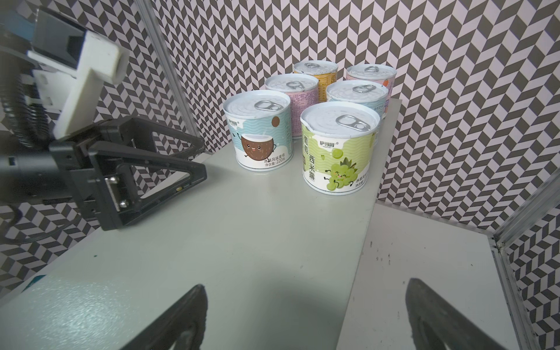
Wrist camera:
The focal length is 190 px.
The alignment correction needed for the silver pull-tab lid at (347, 120) in the gripper's frame is 0.052 m to the right and 0.053 m up.
To center the light blue coconut can at (257, 111) on the tool axis, the gripper moves 0.034 m to the left and 0.058 m up.
The distance from the camera to the light blue coconut can at (257, 111) is 0.203 m.
For the fingertips to be even with the silver pull-tab lid at (347, 120), the arm must advance 0.123 m.
